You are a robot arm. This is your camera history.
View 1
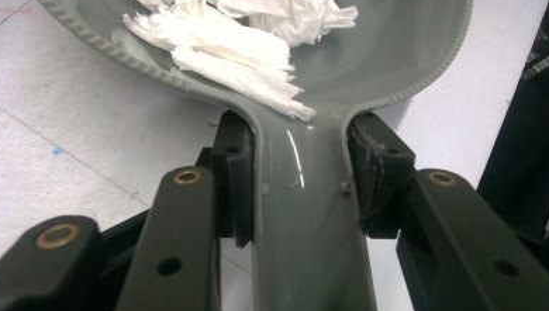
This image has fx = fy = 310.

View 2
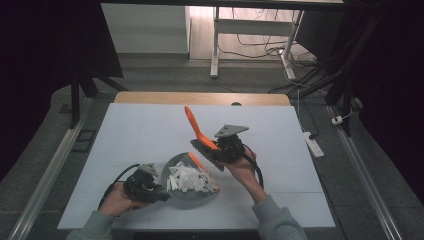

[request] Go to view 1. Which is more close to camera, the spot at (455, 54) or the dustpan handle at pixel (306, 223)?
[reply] dustpan handle at pixel (306, 223)
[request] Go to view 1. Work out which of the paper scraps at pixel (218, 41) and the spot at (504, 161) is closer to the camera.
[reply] paper scraps at pixel (218, 41)
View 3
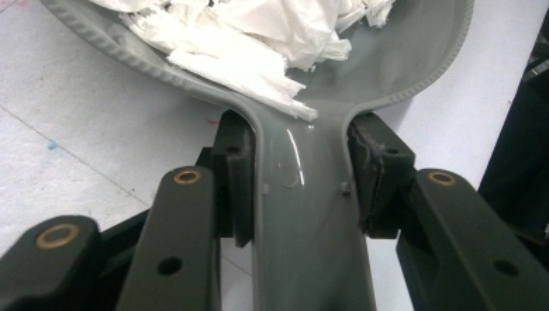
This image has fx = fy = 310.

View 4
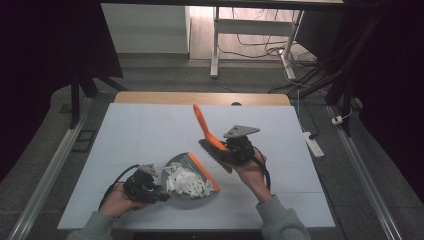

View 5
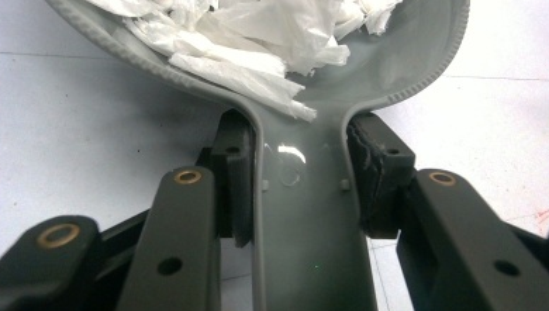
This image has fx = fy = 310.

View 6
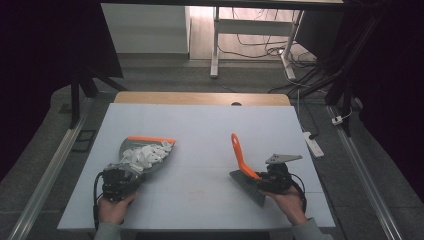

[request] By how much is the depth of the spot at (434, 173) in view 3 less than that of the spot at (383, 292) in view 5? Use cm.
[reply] 4.8
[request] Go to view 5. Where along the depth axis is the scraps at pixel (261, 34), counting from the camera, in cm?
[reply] 10.6
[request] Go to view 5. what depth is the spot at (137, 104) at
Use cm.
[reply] 12.3
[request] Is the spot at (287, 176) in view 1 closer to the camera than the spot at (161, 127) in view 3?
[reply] yes
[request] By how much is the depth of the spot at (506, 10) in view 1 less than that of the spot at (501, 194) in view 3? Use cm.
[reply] 8.7
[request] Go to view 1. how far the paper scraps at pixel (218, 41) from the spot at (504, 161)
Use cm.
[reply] 28.9
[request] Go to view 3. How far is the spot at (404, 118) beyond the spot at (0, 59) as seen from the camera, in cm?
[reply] 4.1
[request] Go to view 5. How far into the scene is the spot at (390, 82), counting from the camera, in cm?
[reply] 11.1
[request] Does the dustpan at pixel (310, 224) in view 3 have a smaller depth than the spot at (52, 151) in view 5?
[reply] yes
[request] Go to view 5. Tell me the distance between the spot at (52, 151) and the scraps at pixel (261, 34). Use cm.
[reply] 8.3
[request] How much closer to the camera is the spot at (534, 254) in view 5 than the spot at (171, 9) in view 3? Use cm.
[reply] 4.1
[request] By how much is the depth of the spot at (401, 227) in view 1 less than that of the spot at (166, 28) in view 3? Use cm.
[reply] 2.1
